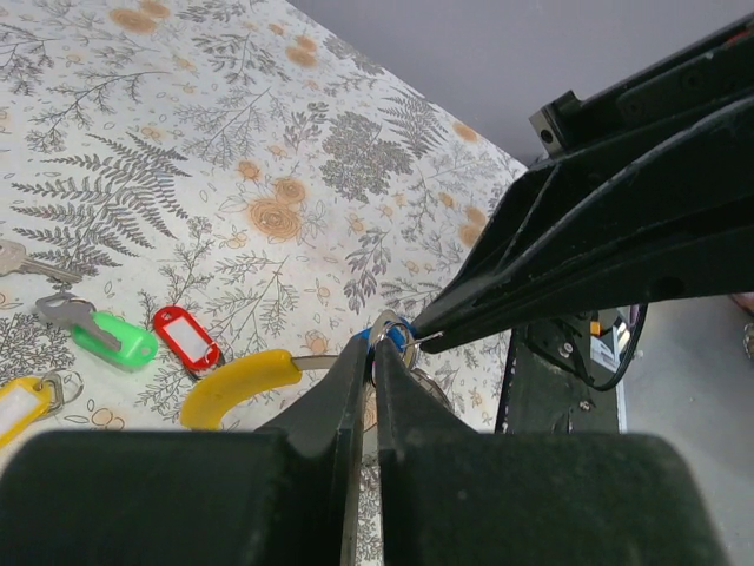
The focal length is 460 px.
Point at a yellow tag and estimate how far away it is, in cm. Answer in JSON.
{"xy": [25, 403], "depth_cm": 22.0}
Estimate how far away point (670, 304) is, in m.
0.605
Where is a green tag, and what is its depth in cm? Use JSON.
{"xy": [137, 350], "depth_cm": 25.4}
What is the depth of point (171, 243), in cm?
31.8
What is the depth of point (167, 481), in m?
0.032
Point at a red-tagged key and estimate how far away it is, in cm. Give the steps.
Position in the image: (177, 327)
Opposite edges: (172, 350), (200, 325)
Size in the image = sqrt((200 - 172)**2 + (350 - 325)**2) = 38 px
Physical size ~ 2.2 cm
Depth = focal length * physical size / size in the image = 460 * 2.2 / 38 = 26.6 cm
